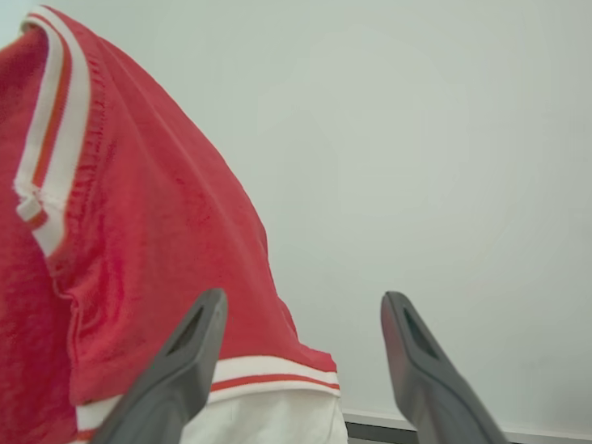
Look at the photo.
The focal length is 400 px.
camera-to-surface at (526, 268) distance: 61 cm.
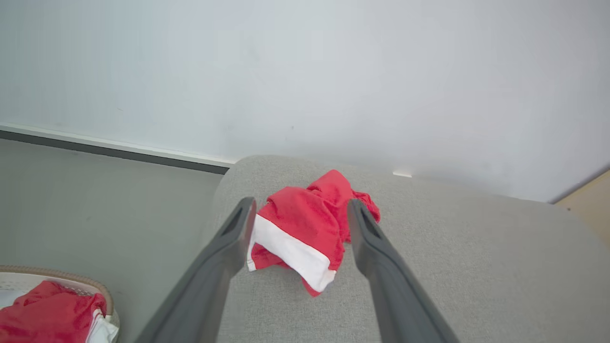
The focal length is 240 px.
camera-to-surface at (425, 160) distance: 70 cm.
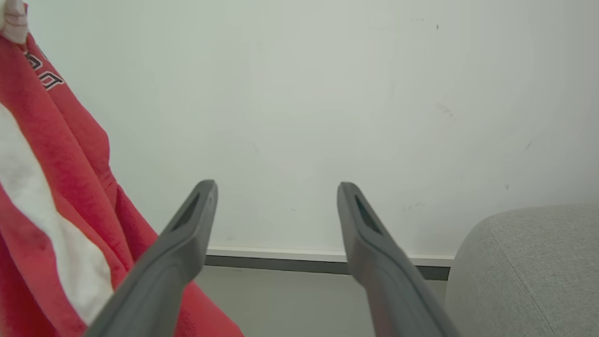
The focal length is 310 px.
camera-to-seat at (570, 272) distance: 32 cm.
